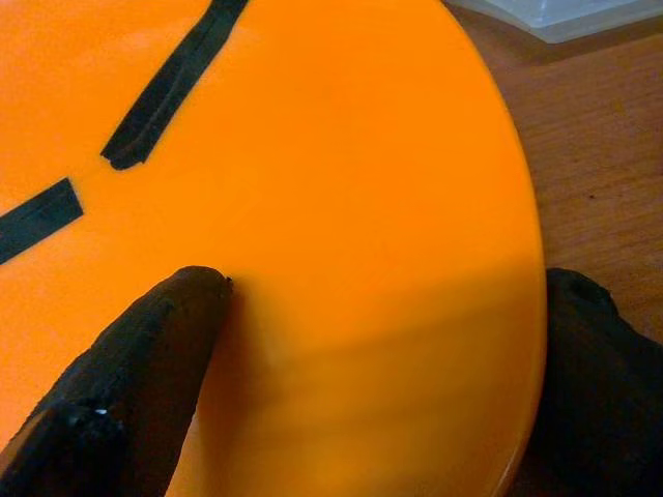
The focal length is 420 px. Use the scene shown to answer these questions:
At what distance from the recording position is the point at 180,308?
0.264 ft

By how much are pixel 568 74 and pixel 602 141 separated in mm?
37

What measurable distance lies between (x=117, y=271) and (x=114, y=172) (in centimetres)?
3.3

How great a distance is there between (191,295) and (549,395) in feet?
0.237

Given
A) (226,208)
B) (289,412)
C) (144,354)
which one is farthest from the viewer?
(226,208)

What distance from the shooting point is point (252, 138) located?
121 millimetres

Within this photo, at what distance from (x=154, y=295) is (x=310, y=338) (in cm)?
3.6

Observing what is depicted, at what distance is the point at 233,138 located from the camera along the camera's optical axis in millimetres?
123

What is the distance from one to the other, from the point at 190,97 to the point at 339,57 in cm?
4.9

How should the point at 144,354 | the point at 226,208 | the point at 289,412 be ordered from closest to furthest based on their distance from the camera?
the point at 144,354 → the point at 289,412 → the point at 226,208

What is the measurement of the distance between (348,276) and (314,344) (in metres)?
0.018

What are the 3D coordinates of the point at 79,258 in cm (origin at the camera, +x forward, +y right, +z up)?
(11.7, -7.0, -0.4)

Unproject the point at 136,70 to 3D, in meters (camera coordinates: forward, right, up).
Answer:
(0.137, -0.064, 0.057)

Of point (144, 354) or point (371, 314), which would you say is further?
point (371, 314)

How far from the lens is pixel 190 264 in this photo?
0.368ft

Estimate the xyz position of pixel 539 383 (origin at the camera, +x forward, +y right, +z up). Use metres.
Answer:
(0.076, 0.038, -0.026)

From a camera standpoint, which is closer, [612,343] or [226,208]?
[612,343]

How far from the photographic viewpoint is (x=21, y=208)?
126mm

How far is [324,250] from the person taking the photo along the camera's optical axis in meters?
0.106

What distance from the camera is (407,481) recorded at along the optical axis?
0.077 meters

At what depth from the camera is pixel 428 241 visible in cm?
9.6

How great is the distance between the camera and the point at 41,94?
5.43 inches
